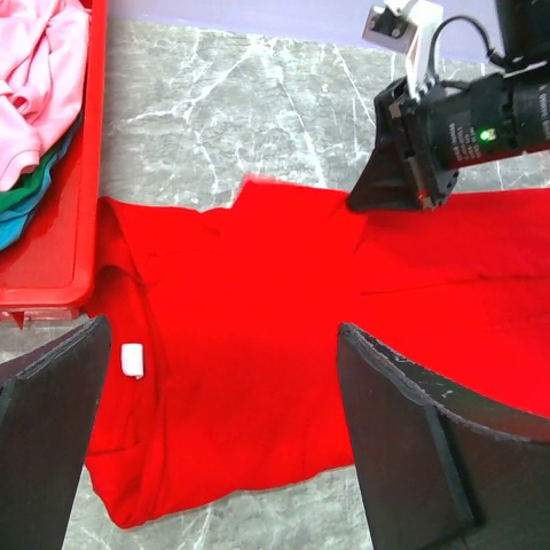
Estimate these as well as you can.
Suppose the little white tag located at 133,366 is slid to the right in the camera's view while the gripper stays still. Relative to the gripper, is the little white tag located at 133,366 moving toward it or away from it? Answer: Toward it.
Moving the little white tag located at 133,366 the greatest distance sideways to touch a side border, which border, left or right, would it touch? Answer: Right.
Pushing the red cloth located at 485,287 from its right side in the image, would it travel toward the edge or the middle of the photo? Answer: The middle.
